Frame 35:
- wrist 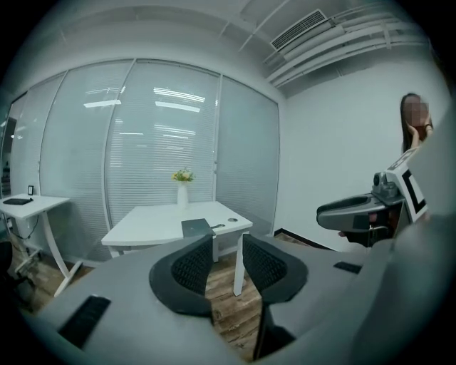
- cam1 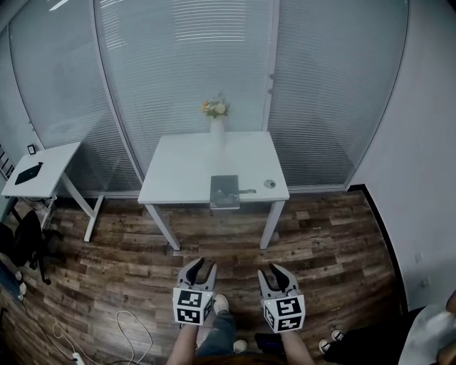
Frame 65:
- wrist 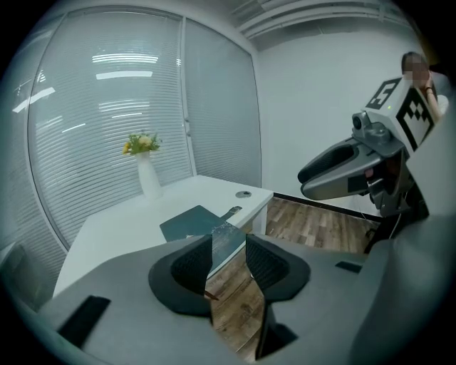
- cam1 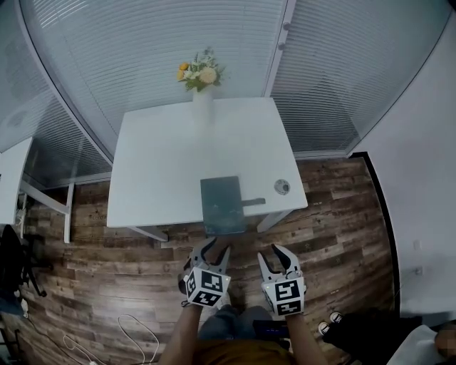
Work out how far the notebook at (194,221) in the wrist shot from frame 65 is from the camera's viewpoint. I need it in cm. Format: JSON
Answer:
{"estimate_cm": 27}
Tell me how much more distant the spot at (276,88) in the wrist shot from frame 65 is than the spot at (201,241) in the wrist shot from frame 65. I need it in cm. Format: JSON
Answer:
{"estimate_cm": 103}
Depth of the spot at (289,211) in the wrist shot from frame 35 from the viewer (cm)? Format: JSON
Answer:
{"estimate_cm": 160}
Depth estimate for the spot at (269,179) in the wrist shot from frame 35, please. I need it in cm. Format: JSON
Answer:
{"estimate_cm": 154}
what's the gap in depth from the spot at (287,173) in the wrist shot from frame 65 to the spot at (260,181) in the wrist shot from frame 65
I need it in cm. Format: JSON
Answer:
{"estimate_cm": 22}
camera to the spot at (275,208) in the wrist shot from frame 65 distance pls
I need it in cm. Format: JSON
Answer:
{"estimate_cm": 151}
